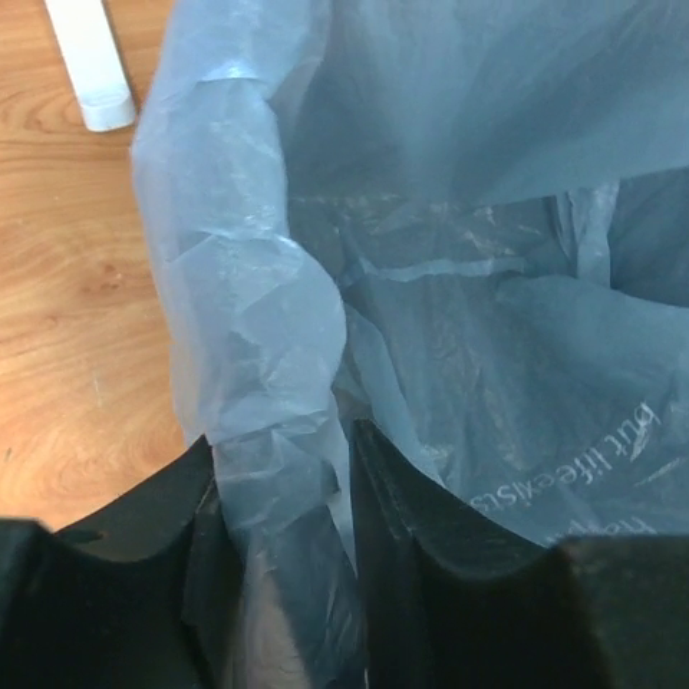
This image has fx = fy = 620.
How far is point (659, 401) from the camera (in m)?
0.296
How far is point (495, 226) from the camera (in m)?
0.364
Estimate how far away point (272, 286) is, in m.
0.115
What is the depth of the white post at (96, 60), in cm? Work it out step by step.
True size ~ 2.9 cm
Endpoints: (67, 69), (117, 54)
Apparent size = sqrt((117 - 67)**2 + (69 - 54)**2) = 52 px
Depth = focal length * true size / apparent size = 620 * 2.9 / 52 = 34.6 cm
